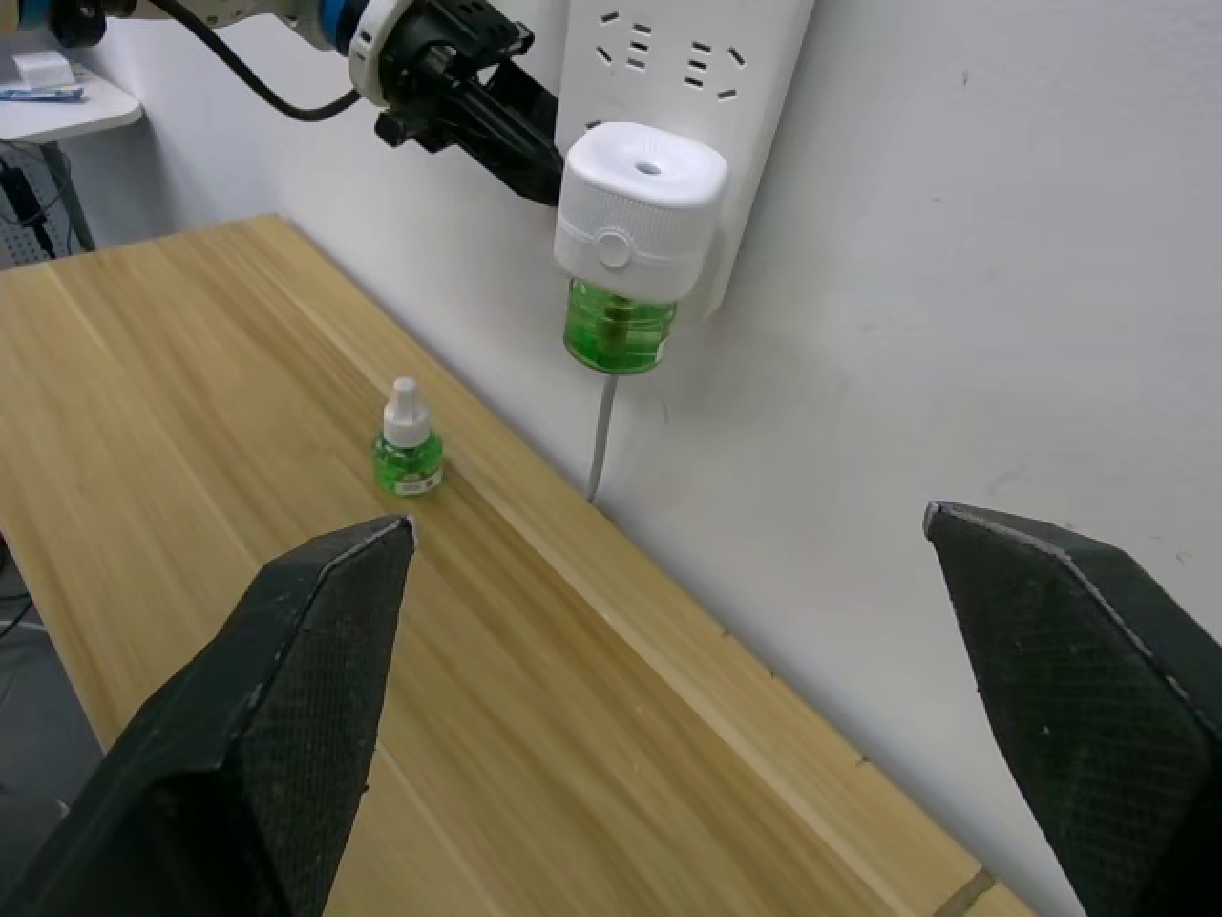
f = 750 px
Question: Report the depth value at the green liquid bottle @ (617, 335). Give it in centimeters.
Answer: about 29.8 centimetres

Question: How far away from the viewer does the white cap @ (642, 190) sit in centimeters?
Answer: about 25.2 centimetres

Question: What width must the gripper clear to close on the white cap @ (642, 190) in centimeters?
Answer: about 5.6 centimetres

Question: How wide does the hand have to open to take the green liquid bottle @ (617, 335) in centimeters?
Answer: about 4.1 centimetres

